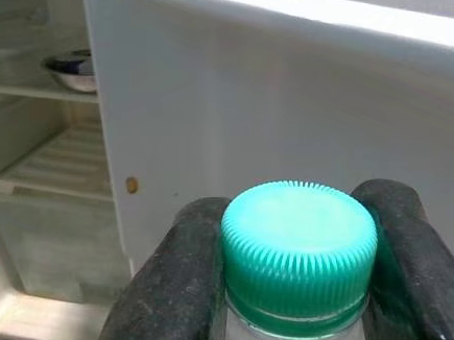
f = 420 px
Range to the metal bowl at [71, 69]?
58 cm.

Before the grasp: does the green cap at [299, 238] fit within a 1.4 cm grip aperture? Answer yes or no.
No.

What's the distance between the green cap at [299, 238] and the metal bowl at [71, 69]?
59 cm.

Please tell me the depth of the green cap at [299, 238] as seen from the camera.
7 cm.

